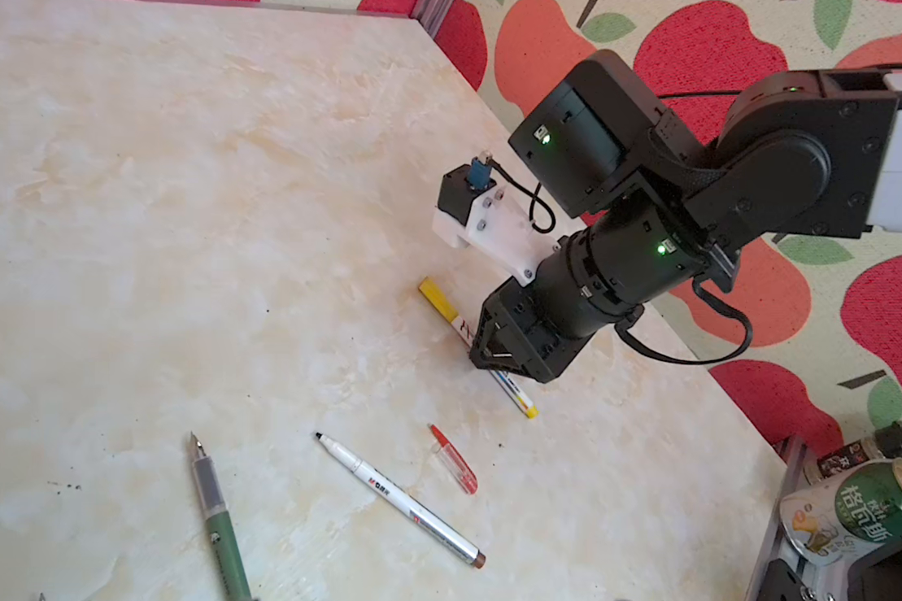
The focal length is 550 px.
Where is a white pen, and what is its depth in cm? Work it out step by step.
Location: (340, 453)
Opposite edges: (314, 433), (483, 563)
Apparent size = √((483 − 314)² + (563 − 433)²) = 213 px
Actual size ≈ 13.3 cm
Distance = focal length × actual size / apparent size = 550 × 13.3 / 213 = 34.3 cm
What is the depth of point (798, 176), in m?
0.240
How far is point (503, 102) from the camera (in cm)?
78.6
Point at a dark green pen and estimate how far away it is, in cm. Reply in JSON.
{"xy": [220, 531], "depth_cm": 28.2}
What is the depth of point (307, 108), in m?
0.527
